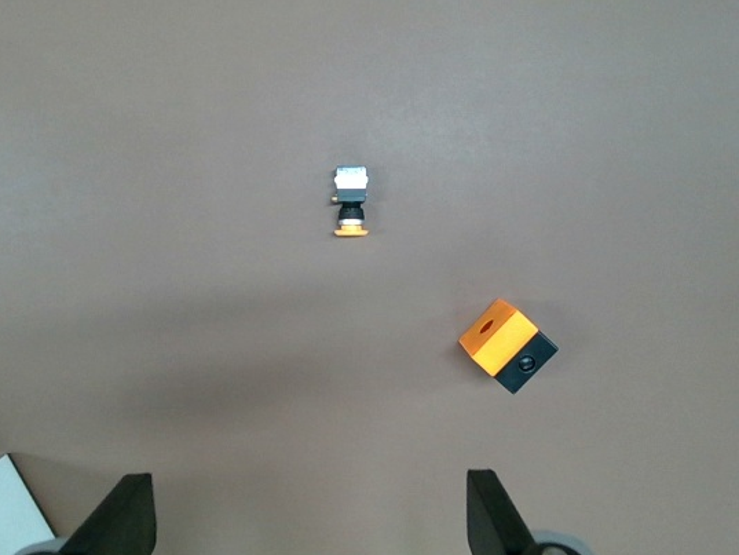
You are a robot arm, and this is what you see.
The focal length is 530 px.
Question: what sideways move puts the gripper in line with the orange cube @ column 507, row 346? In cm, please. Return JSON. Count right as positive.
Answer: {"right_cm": 18.8}

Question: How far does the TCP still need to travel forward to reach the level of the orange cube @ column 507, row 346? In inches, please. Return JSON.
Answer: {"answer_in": 15.9}

